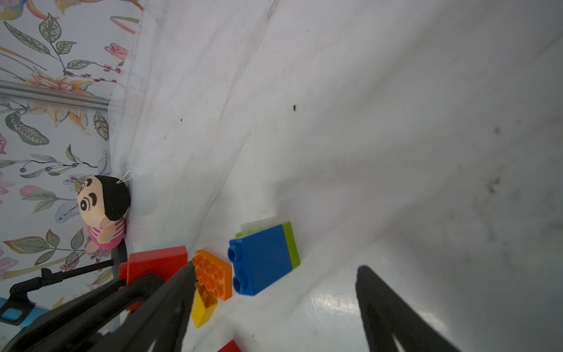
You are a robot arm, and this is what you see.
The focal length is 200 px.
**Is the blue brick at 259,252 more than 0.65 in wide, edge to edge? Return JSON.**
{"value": true}

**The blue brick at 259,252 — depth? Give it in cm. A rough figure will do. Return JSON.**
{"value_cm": 12}

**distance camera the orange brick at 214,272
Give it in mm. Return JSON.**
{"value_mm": 212}

